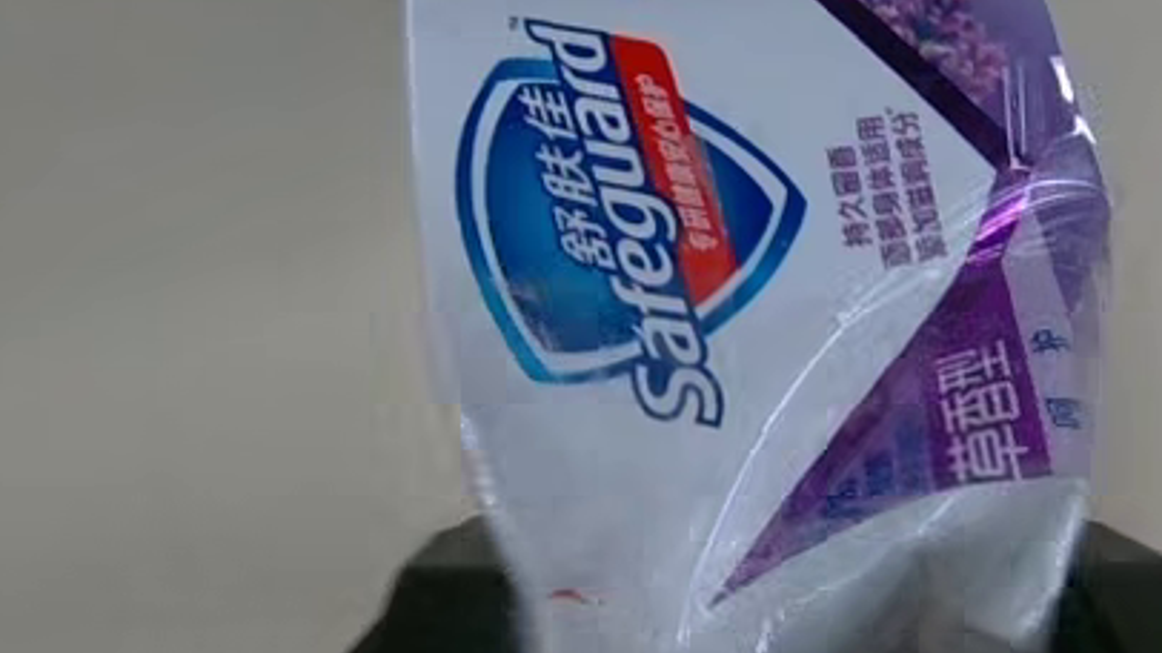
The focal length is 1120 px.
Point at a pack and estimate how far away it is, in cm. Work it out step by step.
Pixel: (762, 199)
Endpoints: (430, 291), (1102, 259)
Size in pixels = √((1102 - 430)² + (291 - 259)²) = 673 px
Physical size ≈ 5.4 cm
Distance from the camera = focal length · physical size / size in pixels = 1120 · 5.4 / 673 = 9.0 cm
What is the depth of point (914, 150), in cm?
9.6
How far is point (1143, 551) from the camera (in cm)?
8.3
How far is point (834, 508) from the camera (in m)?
0.08
